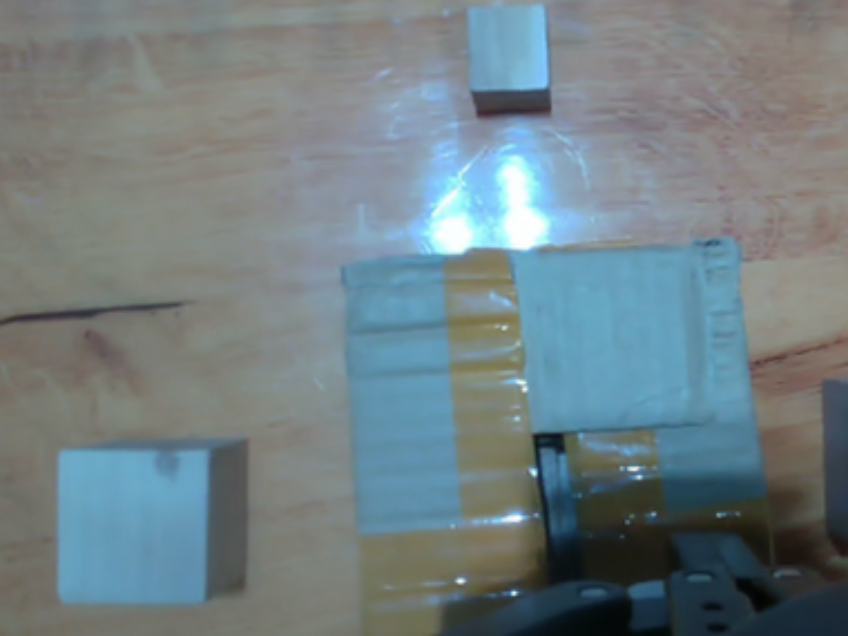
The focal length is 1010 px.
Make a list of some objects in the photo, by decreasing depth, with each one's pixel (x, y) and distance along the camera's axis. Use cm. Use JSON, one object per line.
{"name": "silver metal cube", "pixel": [509, 72], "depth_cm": 35.6}
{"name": "silver metal cube", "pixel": [141, 523], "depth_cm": 33.2}

